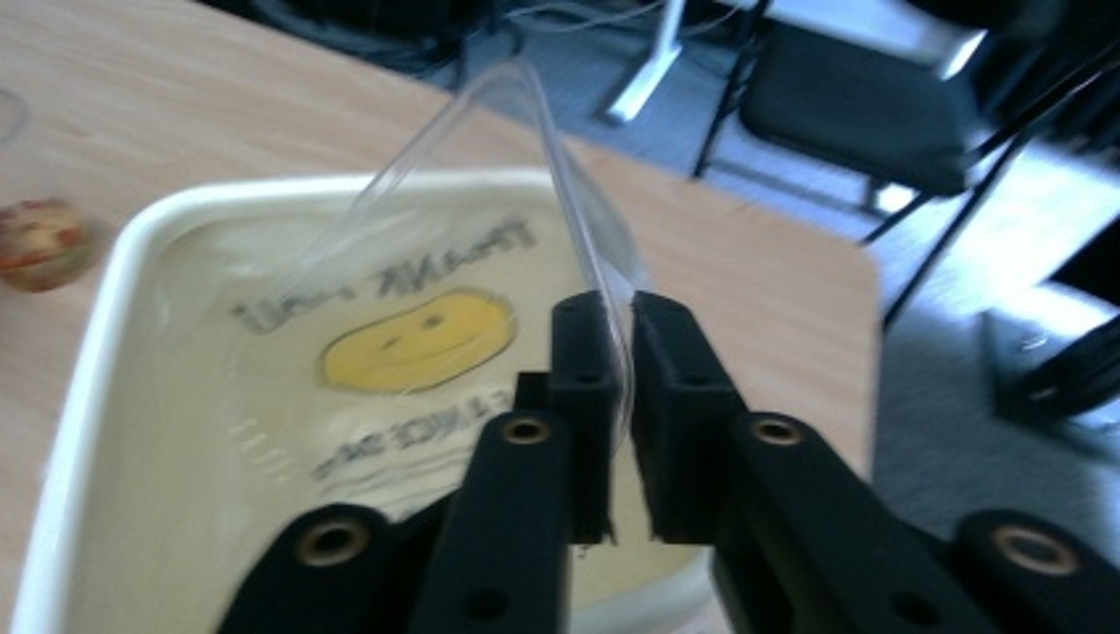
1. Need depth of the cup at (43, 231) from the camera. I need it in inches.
12.6 in from the camera.
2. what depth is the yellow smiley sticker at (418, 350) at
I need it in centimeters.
Around 26.6 cm.
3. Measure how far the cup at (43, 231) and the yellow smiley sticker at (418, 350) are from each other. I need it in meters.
Roughly 0.239 m in a straight line.
